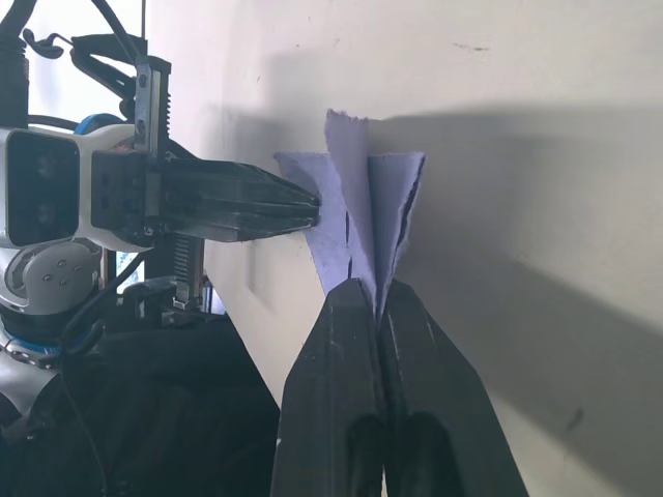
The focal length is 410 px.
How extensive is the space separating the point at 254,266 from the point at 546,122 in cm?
17.8

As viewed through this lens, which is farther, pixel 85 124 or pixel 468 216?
pixel 85 124

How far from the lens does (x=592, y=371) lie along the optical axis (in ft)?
0.26

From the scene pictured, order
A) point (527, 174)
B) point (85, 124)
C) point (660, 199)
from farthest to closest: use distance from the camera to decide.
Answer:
point (85, 124), point (527, 174), point (660, 199)

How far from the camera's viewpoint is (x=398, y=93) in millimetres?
126

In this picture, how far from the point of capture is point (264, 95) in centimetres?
22.1

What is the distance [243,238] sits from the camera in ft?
0.54

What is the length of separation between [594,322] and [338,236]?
0.09 meters

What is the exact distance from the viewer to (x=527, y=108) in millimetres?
89

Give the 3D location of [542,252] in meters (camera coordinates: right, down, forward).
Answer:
(0.046, 0.001, 0.087)

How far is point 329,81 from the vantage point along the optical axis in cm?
16.2

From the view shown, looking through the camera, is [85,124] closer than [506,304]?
No

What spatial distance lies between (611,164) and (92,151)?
0.18 meters

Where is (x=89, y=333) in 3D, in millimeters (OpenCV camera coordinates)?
(-189, 68, 314)

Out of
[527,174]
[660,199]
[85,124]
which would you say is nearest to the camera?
[660,199]

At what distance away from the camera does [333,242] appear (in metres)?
0.15

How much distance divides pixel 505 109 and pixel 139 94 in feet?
0.49

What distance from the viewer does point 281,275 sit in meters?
0.20

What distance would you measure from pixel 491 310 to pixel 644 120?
4.9cm

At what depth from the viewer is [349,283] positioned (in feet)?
0.29

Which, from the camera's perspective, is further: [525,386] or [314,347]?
[525,386]

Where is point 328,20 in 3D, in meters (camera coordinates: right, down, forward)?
(-0.001, -0.091, 0.161)

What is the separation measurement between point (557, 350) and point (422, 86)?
0.08m
